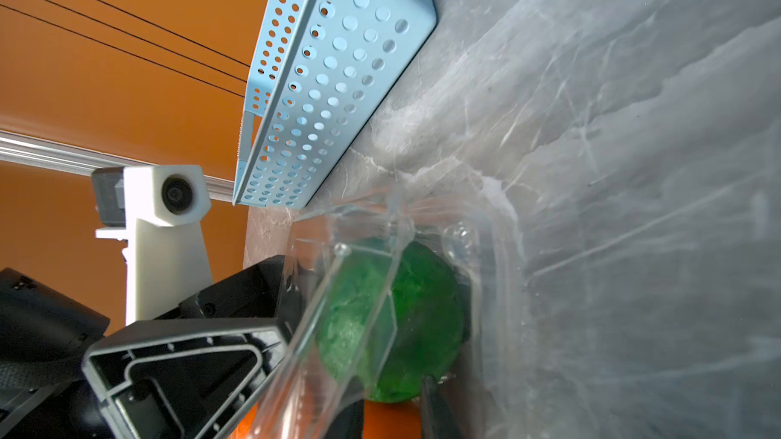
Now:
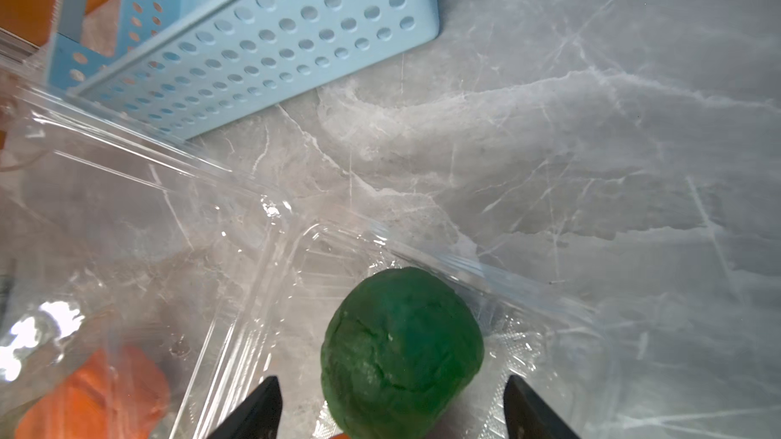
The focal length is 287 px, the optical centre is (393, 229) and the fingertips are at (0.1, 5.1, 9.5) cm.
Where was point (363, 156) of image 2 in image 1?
[402, 152]
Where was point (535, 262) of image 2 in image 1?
[566, 169]
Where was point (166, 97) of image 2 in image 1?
[279, 178]
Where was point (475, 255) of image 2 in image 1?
[501, 192]
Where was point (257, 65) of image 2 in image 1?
[319, 120]
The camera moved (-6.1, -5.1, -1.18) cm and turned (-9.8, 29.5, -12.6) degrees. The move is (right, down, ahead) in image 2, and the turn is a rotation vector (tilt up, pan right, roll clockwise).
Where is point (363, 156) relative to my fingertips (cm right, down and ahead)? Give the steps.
Same point in image 1: (402, 152)
Lens distortion: small
With the camera's turn undone = (402, 152) rotated by (9.8, -29.5, 12.6) degrees = (266, 69)
Disparity in x = 266 - 363 = -97 px
Pixels from centre = 266 - 393 = -127 px
Depth = (focal length · move right - pixels from centre · move ahead) / disparity = (287 · (-6.1) - (-127) · (-1.18)) / (-97) = (-1750.7 - 149.86) / (-97) = -1900.56 / (-97) = 19.6 cm
Right of the camera ≈ -2.0 cm
Down from the camera ≈ -4.7 cm
Offset = (right, down, depth) - fingertips = (-2.0, -4.7, 19.6) - (0.1, 5.1, 9.5) = (-2.1, -9.8, 10.1) cm
Would the fingertips close on that exact spot? no
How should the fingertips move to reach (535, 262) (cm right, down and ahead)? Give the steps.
Same point in image 1: (566, 169)
Lens distortion: small
With the camera's turn undone = (566, 169) rotated by (9.8, -29.5, 12.6) degrees = (417, 149)
Disparity in x = 417 - 535 = -118 px
Pixels from centre = 417 - 393 = 24 px
Depth = (focal length · move right - pixels from centre · move ahead) / disparity = (287 · (-6.1) - 24 · (-1.18)) / (-118) = (-1750.7 - (-28.32)) / (-118) = -1722.38 / (-118) = 14.6 cm
Right of the camera = (x - centre x) · depth / focal length = (535 - 393) · 14.6 / 287 = 7.2 cm
Down from the camera = (y - centre y) · depth / focal length = (262 - 229) · 14.6 / 287 = 1.7 cm
Offset = (right, down, depth) - fingertips = (7.2, 1.7, 14.6) - (0.1, 5.1, 9.5) = (7.1, -3.4, 5.1) cm
Would the fingertips close on that exact spot? no
